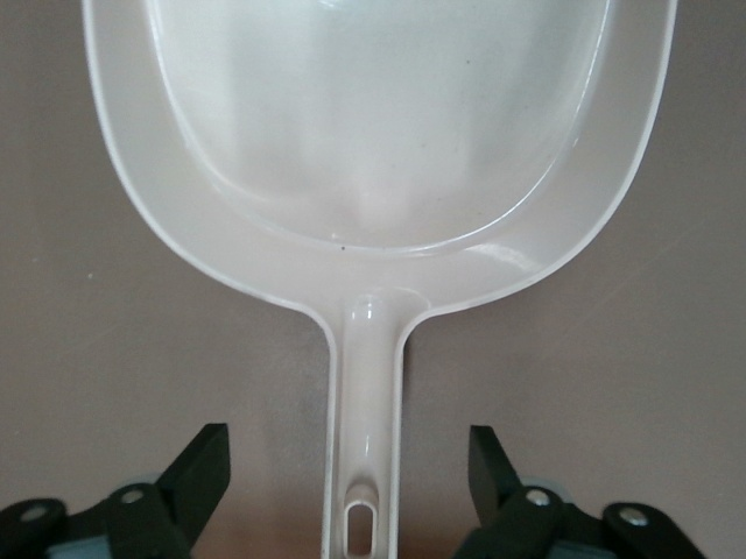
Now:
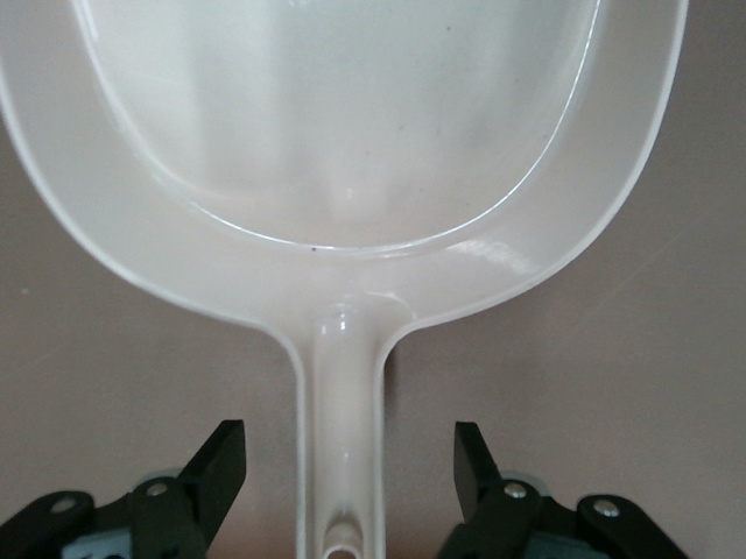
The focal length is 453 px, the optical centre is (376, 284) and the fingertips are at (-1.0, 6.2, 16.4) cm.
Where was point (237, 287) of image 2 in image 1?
[281, 276]
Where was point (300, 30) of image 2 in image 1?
[339, 60]
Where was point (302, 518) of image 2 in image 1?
[330, 473]
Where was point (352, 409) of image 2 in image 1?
[374, 384]
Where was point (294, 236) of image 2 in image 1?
[327, 236]
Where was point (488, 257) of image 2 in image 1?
[496, 259]
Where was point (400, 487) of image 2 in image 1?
[409, 467]
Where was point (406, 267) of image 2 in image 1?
[423, 265]
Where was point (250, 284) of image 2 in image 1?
[291, 275]
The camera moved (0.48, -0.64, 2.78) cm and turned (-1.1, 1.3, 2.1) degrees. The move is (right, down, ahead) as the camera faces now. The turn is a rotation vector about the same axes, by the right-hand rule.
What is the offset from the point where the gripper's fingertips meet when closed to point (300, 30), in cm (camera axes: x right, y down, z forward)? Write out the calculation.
Match in image 1: (339, 60)
Lens distortion: small
Corrected for the turn = (339, 60) rotated by (1.1, -1.3, -2.1) degrees = (320, 50)
Shift in x = 320 - 300 = 20 px
Pixels from centre = 320 - 376 = -56 px
Depth = (focal length * move right - pixels from centre * move ahead) / shift = (453 * 0.48 - (-56) * 2.78) / 20 = (217.44 - (-155.68)) / 20 = 373.12 / 20 = 18.7 cm
Right of the camera = (x - centre x) * depth / focal length = (300 - 376) * 18.7 / 453 = -3.1 cm
Down from the camera = (y - centre y) * depth / focal length = (30 - 284) * 18.7 / 453 = -10.5 cm
From the fingertips = (right, down, depth) - fingertips = (-3.1, -10.5, 18.7) - (-1.0, 6.2, 16.4) = (-2.1, -16.7, 2.3) cm
If I closed now, would that point be between the fingertips? no
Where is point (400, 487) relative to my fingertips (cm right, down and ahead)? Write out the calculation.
Match in image 1: (409, 467)
Lens distortion: small
Corrected for the turn = (409, 467) rotated by (1.1, -1.3, -2.1) degrees = (405, 456)
Shift in y = 456 - 487 = -31 px
Pixels from centre = 456 - 284 = 172 px
Depth = (focal length * move down - pixels from centre * move ahead) / shift = (453 * (-0.64) - 172 * 2.78) / (-31) = (-289.92 - 478.16) / (-31) = -768.08 / (-31) = 24.8 cm
Right of the camera = (x - centre x) * depth / focal length = (400 - 376) * 24.8 / 453 = 1.3 cm
Down from the camera = (y - centre y) * depth / focal length = (487 - 284) * 24.8 / 453 = 11.1 cm
From the fingertips = (right, down, depth) - fingertips = (1.3, 11.1, 24.8) - (-1.0, 6.2, 16.4) = (2.3, 4.9, 8.4) cm
If I closed now, would that point be between the fingertips? no
